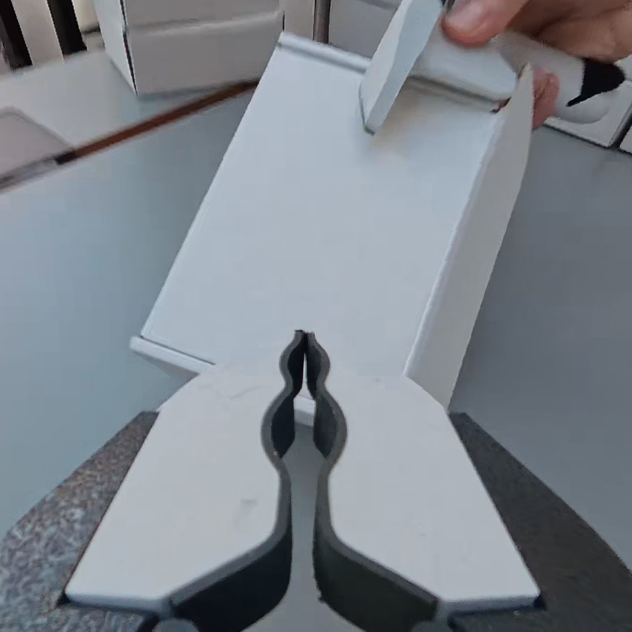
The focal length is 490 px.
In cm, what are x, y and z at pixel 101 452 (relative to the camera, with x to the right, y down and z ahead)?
(-3.7, 2.4, 8.2)

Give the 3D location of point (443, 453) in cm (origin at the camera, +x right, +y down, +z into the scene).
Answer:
(2.2, 2.5, 8.3)

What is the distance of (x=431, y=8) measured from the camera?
21.2 cm

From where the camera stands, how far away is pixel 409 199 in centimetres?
20.7

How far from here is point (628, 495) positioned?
0.746 ft

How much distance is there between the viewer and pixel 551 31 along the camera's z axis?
0.26 meters

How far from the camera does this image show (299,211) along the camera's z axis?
20.5 cm

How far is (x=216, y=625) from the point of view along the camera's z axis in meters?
0.06

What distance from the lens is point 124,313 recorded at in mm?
291

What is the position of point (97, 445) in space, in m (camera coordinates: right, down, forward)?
(-0.106, 0.064, 0.228)

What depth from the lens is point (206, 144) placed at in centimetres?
43.7

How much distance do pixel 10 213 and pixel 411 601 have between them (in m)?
0.39

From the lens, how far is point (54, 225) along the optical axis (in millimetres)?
345
